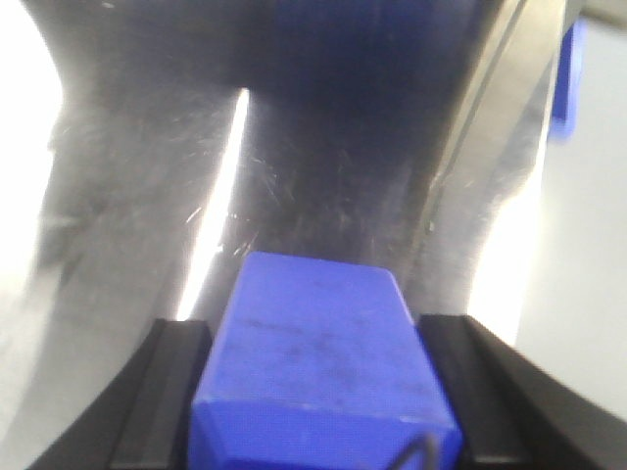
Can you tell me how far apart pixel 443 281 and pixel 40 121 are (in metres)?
0.30

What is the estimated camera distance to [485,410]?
0.08m

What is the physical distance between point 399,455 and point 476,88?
33.9cm

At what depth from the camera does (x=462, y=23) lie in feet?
1.29

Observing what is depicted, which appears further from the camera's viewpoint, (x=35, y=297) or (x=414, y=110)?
(x=414, y=110)

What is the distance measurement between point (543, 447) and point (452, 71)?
13.54 inches

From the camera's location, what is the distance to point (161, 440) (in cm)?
7.2

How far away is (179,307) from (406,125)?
0.20 metres

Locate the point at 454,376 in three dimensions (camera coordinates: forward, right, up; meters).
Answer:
(0.089, 0.026, -0.029)

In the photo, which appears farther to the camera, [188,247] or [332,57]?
[332,57]

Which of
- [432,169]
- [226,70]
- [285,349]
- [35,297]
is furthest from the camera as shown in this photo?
[226,70]

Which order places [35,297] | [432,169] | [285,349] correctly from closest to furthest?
[285,349]
[35,297]
[432,169]

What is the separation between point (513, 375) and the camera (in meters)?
0.08

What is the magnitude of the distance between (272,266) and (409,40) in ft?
1.03

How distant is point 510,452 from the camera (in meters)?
0.07

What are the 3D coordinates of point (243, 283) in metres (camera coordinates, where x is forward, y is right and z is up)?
(0.113, -0.016, -0.015)

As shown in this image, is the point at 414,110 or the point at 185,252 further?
the point at 414,110

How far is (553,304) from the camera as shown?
1.03 metres

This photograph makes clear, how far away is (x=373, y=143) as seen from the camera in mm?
347

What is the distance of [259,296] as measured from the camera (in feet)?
0.35

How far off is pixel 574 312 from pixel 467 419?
1.10 m

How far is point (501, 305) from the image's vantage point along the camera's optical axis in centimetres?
30.3

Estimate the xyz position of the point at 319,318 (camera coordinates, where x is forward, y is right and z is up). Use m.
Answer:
(0.100, 0.002, -0.021)
